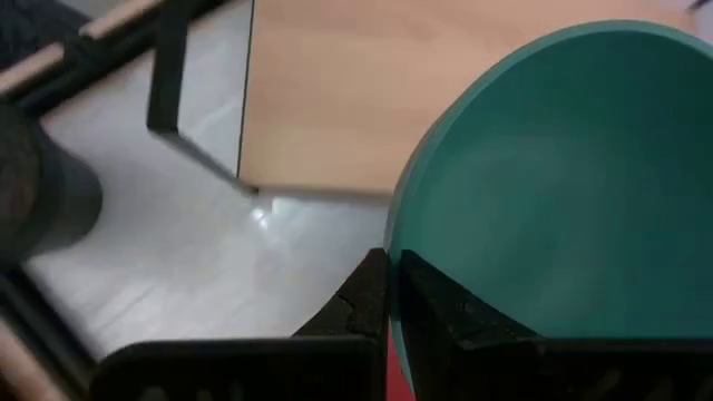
Does the point at (456, 176) appear closer to the camera than the point at (266, 318) in this picture?
yes
Does the point at (39, 165) appear closer to the camera than the point at (31, 332) in this picture?
yes
At what distance from the camera does the point at (85, 58) appear (millimetres)? Number only.
279
How far from the camera would you say the point at (343, 208) is (millimetres)? Number only.
320
need distance the point at (266, 318) to the point at (31, 332)
[millimetres] Number only.
166
